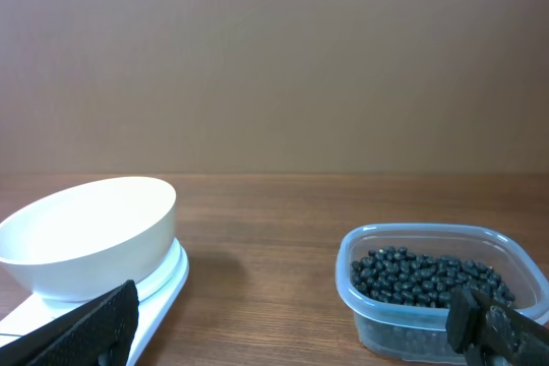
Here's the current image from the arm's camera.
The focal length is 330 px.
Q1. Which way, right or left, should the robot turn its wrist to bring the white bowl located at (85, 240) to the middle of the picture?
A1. left

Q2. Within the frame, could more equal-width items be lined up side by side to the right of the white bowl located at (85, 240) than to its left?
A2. yes

